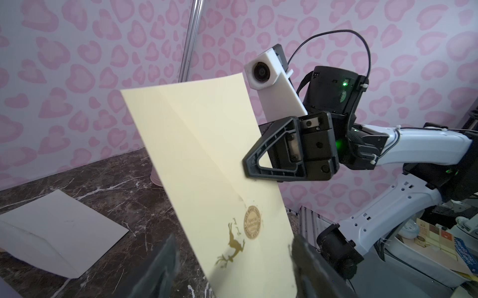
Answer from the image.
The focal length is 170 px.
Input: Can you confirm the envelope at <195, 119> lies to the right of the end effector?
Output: no
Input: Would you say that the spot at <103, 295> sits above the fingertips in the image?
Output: no
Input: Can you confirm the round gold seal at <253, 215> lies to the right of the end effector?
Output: yes
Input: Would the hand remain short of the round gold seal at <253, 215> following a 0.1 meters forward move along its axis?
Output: no
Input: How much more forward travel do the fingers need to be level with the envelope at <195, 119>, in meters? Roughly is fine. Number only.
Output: 0.04
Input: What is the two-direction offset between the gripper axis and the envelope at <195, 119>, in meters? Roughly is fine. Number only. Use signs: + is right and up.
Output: (-0.03, 0.05)
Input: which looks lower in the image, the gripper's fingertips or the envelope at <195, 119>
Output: the gripper's fingertips
